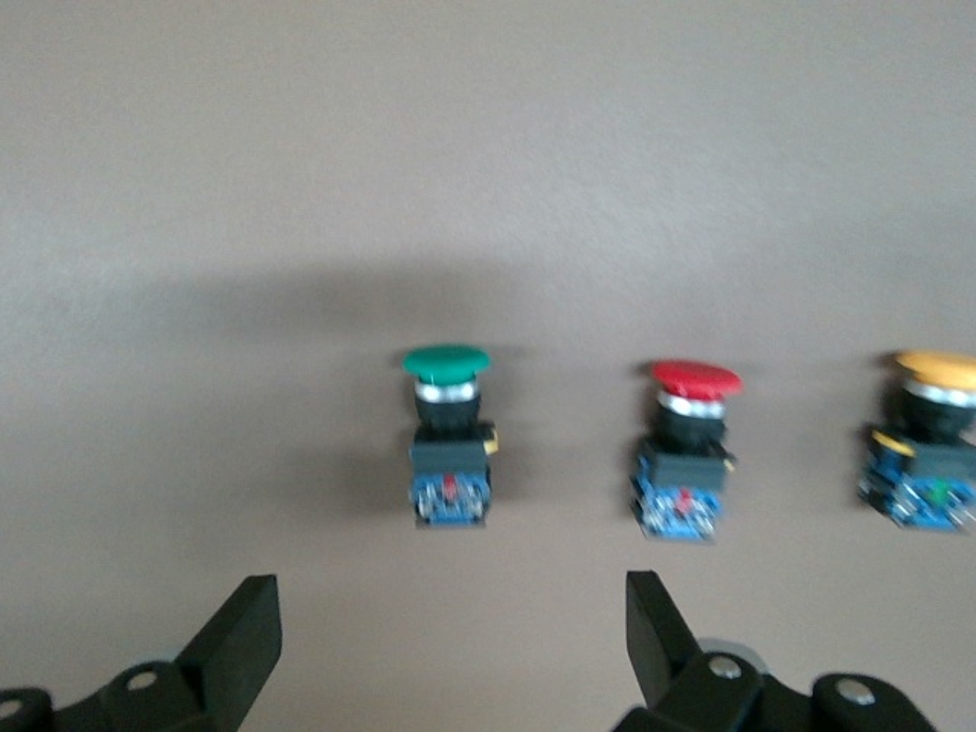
<question>With a barrier placed midway between the green-capped button near (x=449, y=365) and the red-capped button near (x=693, y=380), which side of it in the image, left or right, would the arm reach to grab the green-capped button near (x=449, y=365)?</question>
<answer>Left.</answer>
<question>If the green-capped button near (x=449, y=365) stays put and the red-capped button near (x=693, y=380) is nudged so they separate, which way is the red-capped button near (x=693, y=380) nudged, right or left, as the camera sees it?</question>
<answer>Right.</answer>
